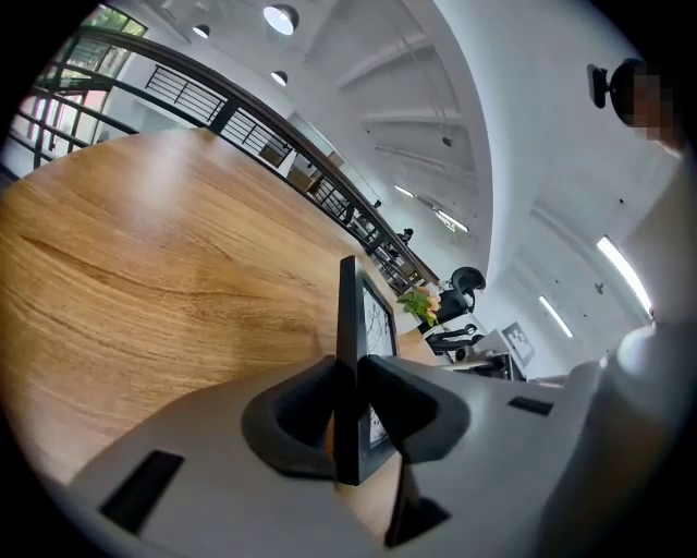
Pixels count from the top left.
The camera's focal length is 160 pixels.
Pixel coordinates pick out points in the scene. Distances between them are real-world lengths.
Let me check the distance from the point at (264, 303) to the point at (347, 153).
approx. 651.4 centimeters
Which is the far one, the point at (264, 303) or the point at (450, 346)?
the point at (450, 346)
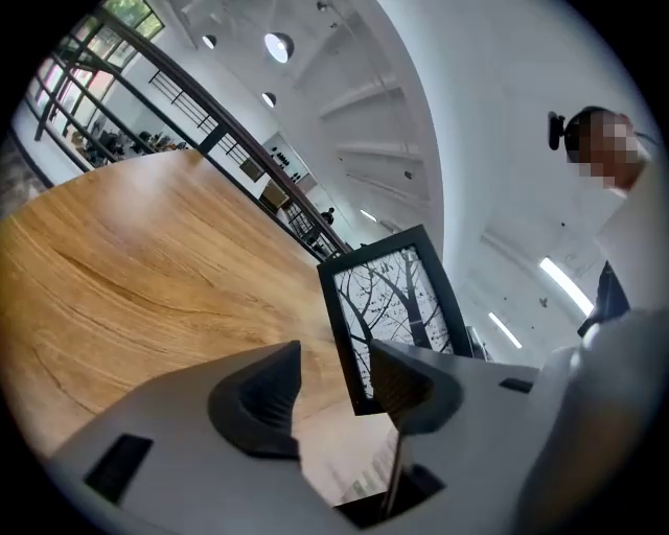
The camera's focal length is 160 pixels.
Let me check the distance from the point at (383, 381) to the point at (217, 236).
approx. 39.7 centimeters
Which is the far one, the point at (450, 201) or the point at (383, 381)?
the point at (450, 201)
